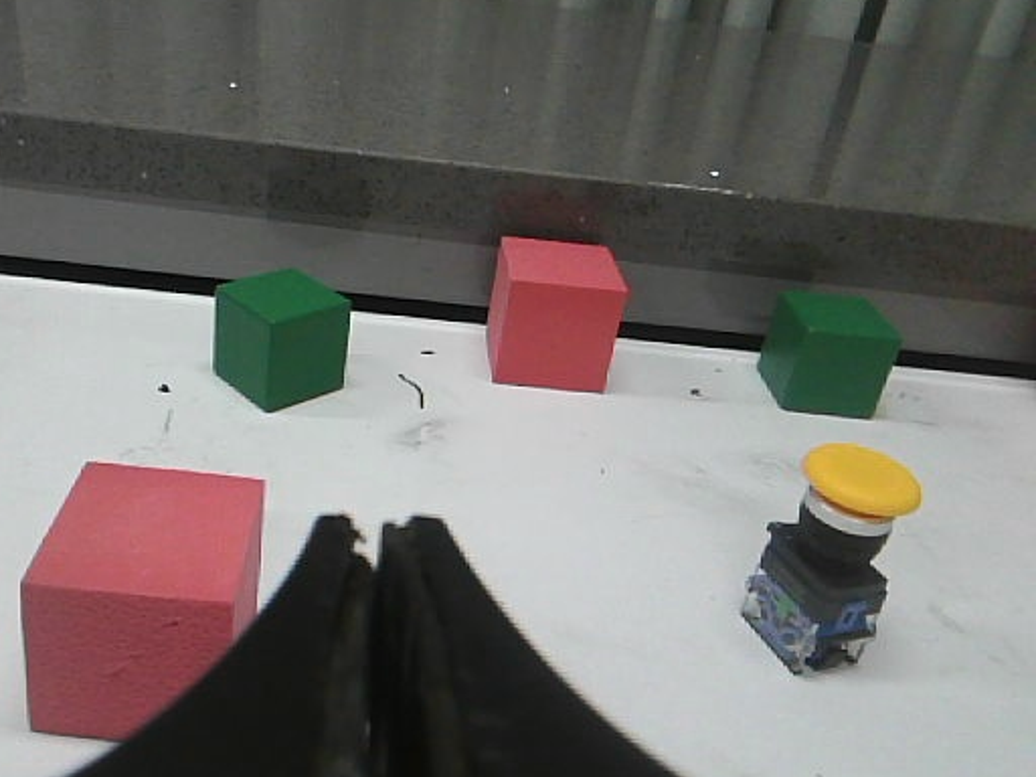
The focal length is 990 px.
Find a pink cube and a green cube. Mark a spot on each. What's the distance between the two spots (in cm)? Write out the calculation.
Pink cube: pixel (561, 290), depth: about 49.5 cm
Green cube: pixel (278, 320), depth: about 45.4 cm
Difference across the image: about 13.8 cm
Depth difference = 49.5 - 45.4 = 4.1 cm
Distance = sqrt(difference across the image^2 + depth difference^2) = sqrt(13.8^2 + 4.1^2) = 14.4 cm
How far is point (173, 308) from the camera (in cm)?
55.9
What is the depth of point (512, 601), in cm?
37.5
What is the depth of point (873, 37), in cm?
110.3
